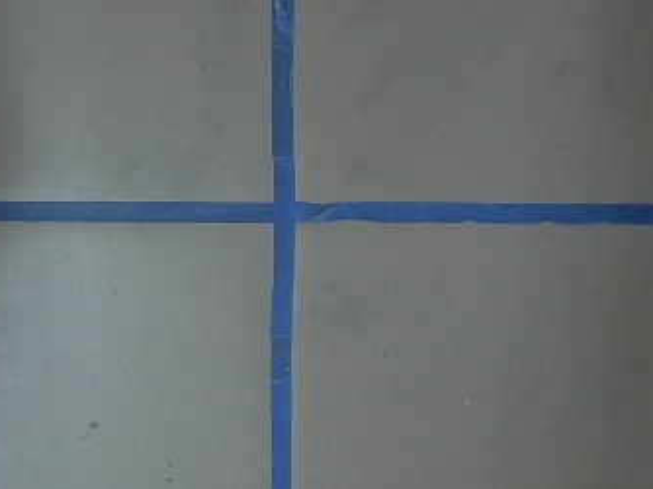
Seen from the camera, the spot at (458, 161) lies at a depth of 42.2 cm.
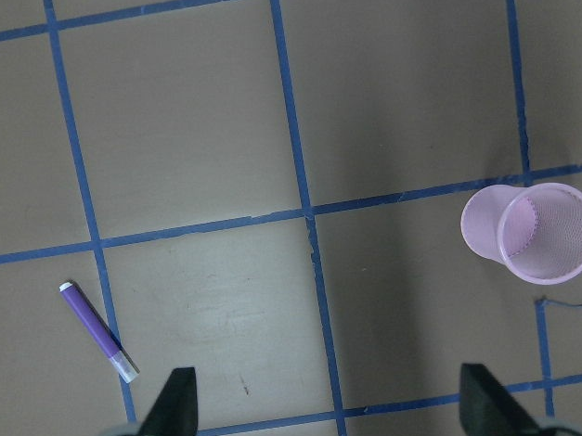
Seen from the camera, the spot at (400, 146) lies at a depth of 46.7 cm.
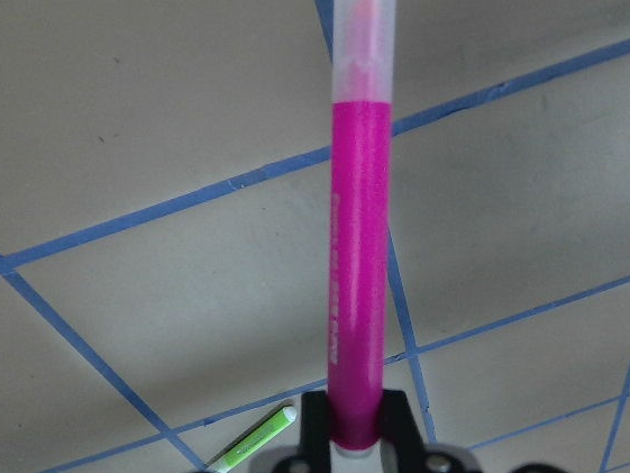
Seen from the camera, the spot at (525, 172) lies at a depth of 36.5 cm.
